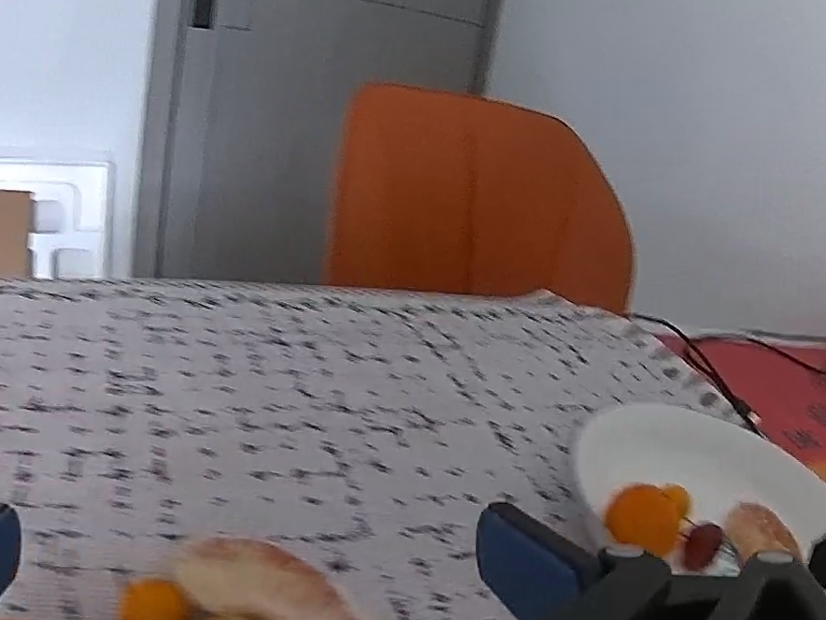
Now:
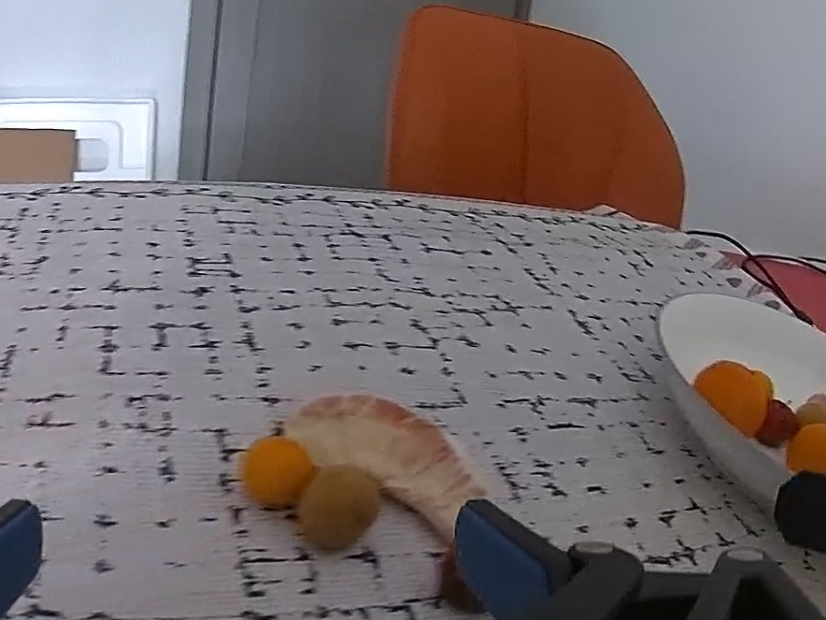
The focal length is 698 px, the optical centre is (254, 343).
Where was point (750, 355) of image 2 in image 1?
[671, 469]
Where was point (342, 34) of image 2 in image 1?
[299, 97]
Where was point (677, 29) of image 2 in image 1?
[633, 93]
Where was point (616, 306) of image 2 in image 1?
[541, 413]
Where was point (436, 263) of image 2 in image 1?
[359, 373]
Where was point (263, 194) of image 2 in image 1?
[194, 295]
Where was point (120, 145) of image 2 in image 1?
[76, 207]
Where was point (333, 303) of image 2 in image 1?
[247, 425]
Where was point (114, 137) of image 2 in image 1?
[70, 200]
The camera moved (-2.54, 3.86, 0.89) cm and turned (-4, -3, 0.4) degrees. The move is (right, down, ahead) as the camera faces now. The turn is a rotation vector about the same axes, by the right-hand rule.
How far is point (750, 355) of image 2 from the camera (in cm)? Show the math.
In image 1: (671, 469)
Lens distortion: too large to triangulate
Estimated depth: about 34.2 cm
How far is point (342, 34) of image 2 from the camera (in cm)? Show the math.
In image 1: (299, 97)
Lens distortion: too large to triangulate
Estimated depth: about 158.7 cm
